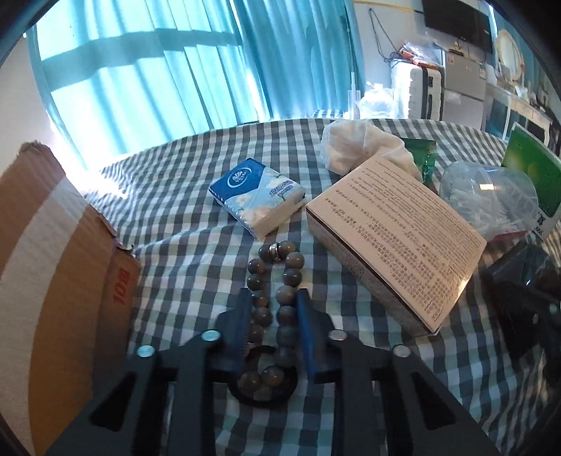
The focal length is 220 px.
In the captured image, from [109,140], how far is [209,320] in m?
0.79

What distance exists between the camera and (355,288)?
4.96 inches

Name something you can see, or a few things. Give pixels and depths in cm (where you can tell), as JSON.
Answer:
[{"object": "cardboard carton", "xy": [46, 281]}, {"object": "blue tissue pack", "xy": [258, 196], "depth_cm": 16.6}, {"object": "checkered cloth", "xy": [182, 225], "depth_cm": 19.2}, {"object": "beige printed box", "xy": [396, 242], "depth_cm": 9.8}, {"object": "bead bracelet", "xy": [267, 316]}]

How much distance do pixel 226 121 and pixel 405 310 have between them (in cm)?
155.2

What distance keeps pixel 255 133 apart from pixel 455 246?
0.803 ft

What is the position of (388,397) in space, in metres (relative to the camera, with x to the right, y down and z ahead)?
(0.040, 0.054, 0.051)

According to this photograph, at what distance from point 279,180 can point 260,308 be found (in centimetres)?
10.2

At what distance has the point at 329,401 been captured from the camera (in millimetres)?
87

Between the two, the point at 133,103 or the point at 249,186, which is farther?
the point at 133,103

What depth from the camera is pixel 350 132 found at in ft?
0.48

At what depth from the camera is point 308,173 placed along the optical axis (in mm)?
198

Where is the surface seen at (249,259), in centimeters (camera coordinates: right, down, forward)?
(-1.6, 1.4, 15.2)

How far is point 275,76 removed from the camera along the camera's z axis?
1.41 meters

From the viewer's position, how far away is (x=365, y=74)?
1173 millimetres

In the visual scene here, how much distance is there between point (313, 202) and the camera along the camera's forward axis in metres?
0.12

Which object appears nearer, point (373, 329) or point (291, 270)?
point (373, 329)

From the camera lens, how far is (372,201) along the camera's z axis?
114mm
